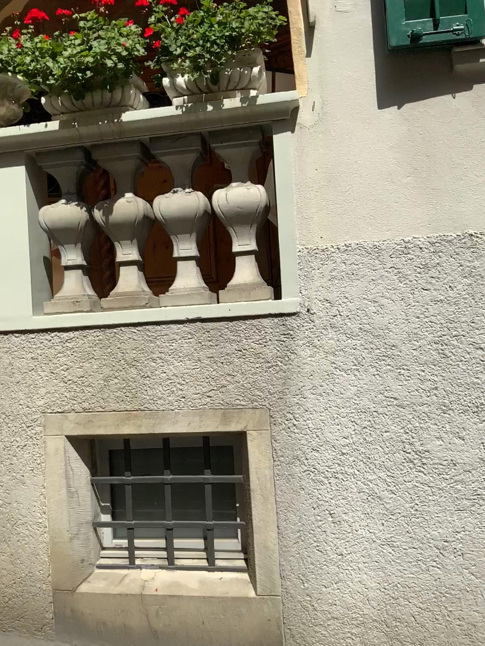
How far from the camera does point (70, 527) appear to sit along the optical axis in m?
2.46

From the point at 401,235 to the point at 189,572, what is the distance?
1761mm

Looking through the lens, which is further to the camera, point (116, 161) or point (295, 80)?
point (116, 161)

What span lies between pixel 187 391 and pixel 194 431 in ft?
0.59

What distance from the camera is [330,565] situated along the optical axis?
2.26 metres

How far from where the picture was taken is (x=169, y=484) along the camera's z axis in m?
2.57

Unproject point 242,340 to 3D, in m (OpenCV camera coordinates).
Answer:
(0.00, 0.09, 2.35)

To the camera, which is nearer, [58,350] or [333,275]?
[333,275]

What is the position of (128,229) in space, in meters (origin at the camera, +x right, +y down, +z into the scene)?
(-0.52, -0.41, 2.43)

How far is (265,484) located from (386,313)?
2.92ft

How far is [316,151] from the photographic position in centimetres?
230

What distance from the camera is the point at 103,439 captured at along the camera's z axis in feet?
8.46

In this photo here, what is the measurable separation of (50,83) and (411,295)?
1.82 m

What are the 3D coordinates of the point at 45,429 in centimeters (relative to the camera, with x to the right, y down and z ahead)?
(-91, 49, 247)

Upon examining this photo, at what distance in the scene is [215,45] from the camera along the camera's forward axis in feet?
7.48

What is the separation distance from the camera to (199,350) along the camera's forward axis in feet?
7.80

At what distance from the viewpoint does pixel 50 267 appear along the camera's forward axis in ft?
8.43

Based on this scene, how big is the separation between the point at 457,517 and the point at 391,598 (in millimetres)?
428

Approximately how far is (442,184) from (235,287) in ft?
3.21

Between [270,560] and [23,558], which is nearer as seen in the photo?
[270,560]

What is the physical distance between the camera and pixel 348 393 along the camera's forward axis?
89.1 inches
